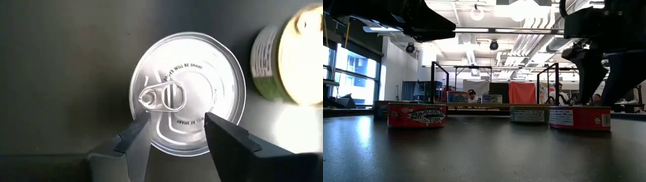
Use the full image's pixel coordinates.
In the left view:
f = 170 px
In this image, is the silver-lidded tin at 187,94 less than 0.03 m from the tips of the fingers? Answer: Yep
